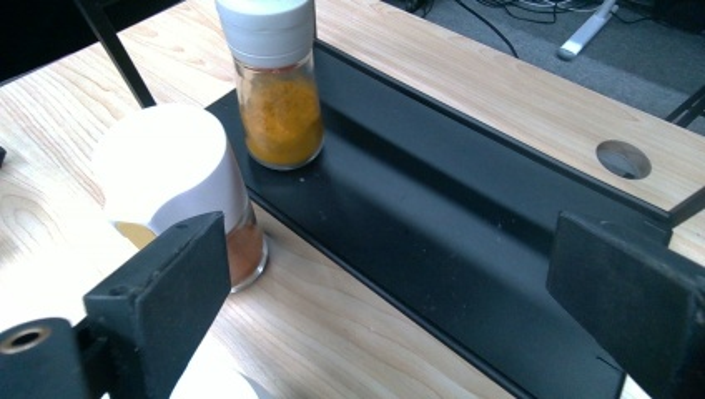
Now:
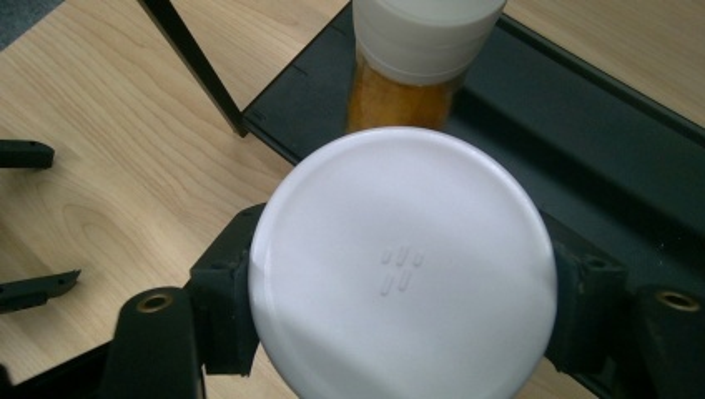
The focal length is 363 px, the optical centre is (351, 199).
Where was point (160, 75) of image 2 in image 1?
[115, 109]
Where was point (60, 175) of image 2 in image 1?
[8, 173]
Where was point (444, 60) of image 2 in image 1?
[272, 44]
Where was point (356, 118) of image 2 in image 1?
[243, 115]
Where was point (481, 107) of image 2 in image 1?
[360, 130]
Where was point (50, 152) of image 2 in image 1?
[5, 153]
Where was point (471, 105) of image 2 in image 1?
[352, 129]
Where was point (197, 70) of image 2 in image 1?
[129, 77]
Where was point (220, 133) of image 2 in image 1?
hidden
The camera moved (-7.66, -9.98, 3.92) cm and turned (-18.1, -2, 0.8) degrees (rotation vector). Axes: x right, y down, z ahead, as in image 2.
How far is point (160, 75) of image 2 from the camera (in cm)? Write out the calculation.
In image 1: (115, 109)
Lens distortion: small
Without the rotation = (115, 109) rotated by (18.1, 2, -0.8) degrees = (99, -20)
Disparity in y = -20 - 75 = -95 px
Pixels from centre = -20 - 199 = -219 px
Depth = (focal length · move down - pixels from centre · move ahead) / disparity = (363 · (-9.98) - (-219) · 3.92) / (-95) = (-3622.74 - (-858.48)) / (-95) = -2764.26 / (-95) = 29.1 cm
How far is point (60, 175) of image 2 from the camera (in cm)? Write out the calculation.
In image 1: (8, 173)
Lens distortion: small
Without the rotation = (8, 173) rotated by (18.1, 2, -0.8) degrees = (6, 59)
Disparity in y = 59 - 175 = -116 px
Pixels from centre = 59 - 199 = -140 px
Depth = (focal length · move down - pixels from centre · move ahead) / disparity = (363 · (-9.98) - (-140) · 3.92) / (-116) = (-3622.74 - (-548.8)) / (-116) = -3073.94 / (-116) = 26.5 cm
